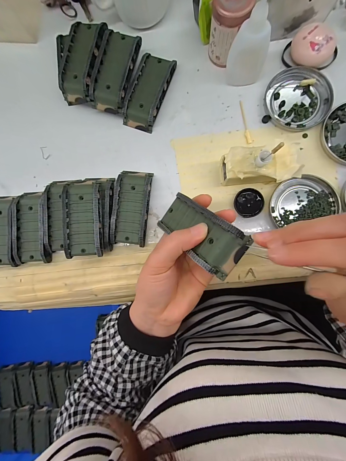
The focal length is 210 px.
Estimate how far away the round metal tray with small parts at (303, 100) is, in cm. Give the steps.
Endpoints: (263, 99), (333, 98)
Physical size ≈ 8.9 cm
Size in the image = √((333 - 263)² + (99 - 98)²) = 70 px
Distance from the camera = focal length × physical size / size in the image = 210 × 8.9 / 70 = 26.7 cm
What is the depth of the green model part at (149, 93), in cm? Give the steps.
Endpoints: (160, 58), (133, 128)
Physical size ≈ 10.0 cm
Size in the image = √((160 - 133)² + (128 - 58)²) = 75 px
Distance from the camera = focal length × physical size / size in the image = 210 × 10.0 / 75 = 28.0 cm
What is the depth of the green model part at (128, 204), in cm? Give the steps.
Endpoints: (134, 171), (126, 243)
Physical size ≈ 9.5 cm
Size in the image = √((134 - 126)² + (243 - 171)²) = 72 px
Distance from the camera = focal length × physical size / size in the image = 210 × 9.5 / 72 = 27.7 cm
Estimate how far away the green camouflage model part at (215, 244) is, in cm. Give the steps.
Endpoints: (166, 211), (239, 260)
Physical size ≈ 8.3 cm
Size in the image = √((239 - 166)² + (260 - 211)²) = 88 px
Distance from the camera = focal length × physical size / size in the image = 210 × 8.3 / 88 = 19.8 cm
